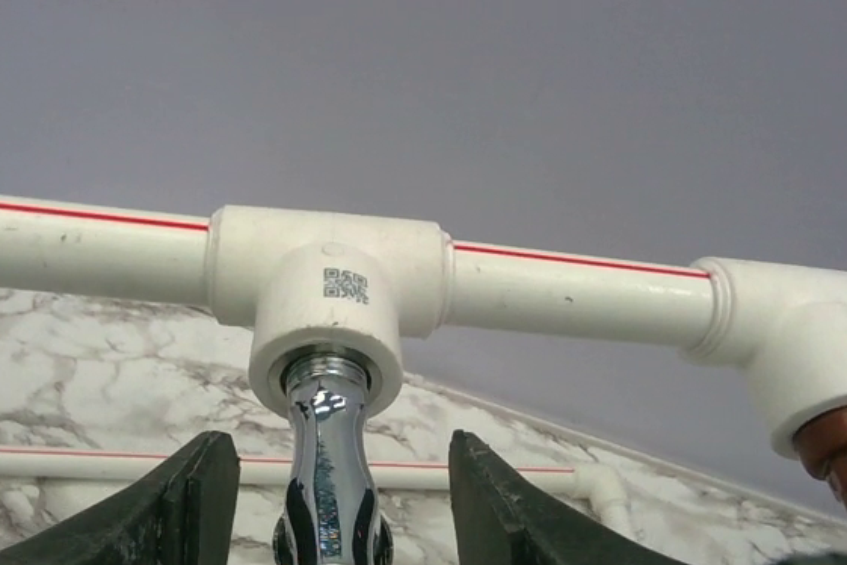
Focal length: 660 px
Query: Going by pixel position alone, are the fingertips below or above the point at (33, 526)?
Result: Above.
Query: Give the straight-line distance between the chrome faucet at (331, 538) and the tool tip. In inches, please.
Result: Roughly 1.3 inches.
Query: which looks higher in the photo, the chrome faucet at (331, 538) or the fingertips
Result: The fingertips.
